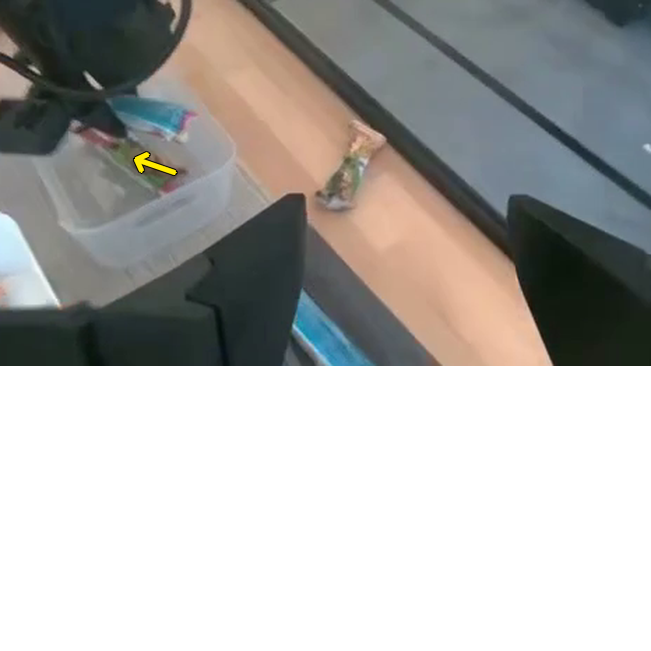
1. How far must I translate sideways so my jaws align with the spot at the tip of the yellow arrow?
left: 227 millimeters
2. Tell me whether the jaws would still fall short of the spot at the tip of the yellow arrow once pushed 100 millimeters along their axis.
yes
